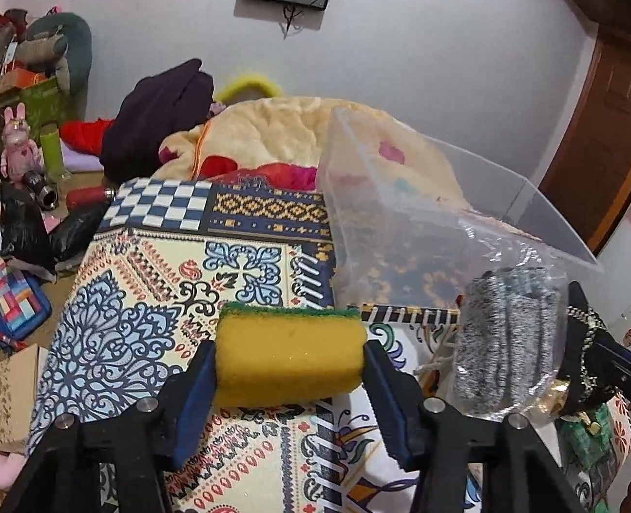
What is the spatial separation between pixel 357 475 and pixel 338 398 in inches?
1.60

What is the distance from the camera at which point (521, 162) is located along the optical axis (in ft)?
5.836

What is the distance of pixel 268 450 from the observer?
109 mm

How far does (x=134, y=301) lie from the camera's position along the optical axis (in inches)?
5.75

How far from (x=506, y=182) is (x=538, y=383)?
26.8 centimetres

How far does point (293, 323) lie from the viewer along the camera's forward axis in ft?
0.370

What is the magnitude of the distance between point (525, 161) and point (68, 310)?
250.2 centimetres

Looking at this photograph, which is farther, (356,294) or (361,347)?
(356,294)

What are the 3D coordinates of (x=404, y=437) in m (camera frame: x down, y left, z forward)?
(0.047, -0.024, 0.066)

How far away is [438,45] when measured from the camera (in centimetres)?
121.7

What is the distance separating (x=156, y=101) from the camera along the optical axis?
1.999ft

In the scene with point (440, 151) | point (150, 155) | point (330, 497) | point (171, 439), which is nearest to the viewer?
point (171, 439)

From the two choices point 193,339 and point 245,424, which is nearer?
point 245,424

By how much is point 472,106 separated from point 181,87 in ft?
5.314

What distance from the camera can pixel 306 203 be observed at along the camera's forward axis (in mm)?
257

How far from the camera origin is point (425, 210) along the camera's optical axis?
0.442 ft

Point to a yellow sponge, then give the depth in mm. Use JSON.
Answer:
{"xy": [288, 353], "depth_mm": 104}

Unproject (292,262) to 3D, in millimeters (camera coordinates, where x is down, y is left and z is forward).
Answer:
(4, 16, 199)
